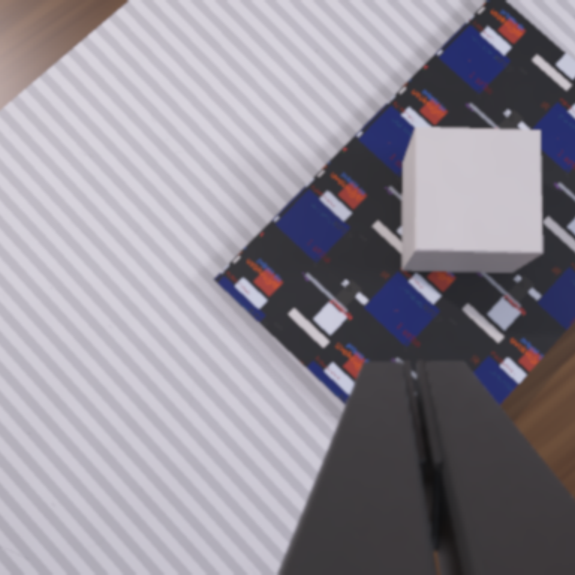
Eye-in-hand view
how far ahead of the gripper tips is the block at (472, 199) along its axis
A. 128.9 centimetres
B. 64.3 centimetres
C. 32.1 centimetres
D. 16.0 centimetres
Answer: D
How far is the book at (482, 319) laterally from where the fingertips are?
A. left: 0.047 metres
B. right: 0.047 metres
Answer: B
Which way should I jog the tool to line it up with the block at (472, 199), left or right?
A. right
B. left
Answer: A
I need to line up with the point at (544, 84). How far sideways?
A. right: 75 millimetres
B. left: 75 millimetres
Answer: A
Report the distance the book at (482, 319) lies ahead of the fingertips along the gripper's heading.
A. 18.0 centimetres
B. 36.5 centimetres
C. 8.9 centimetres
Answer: A
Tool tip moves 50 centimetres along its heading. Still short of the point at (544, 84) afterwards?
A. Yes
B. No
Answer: B
